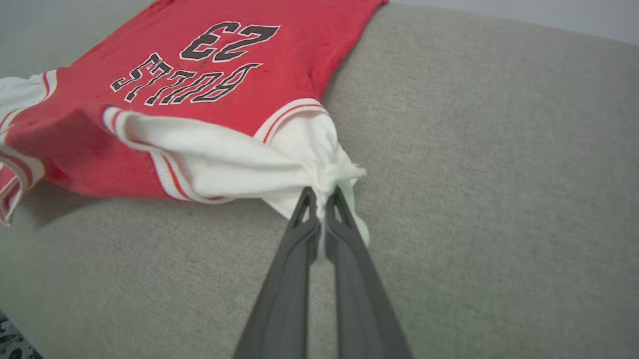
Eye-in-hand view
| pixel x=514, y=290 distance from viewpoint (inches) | 5.6 |
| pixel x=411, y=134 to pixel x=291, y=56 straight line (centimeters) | 14.0 |
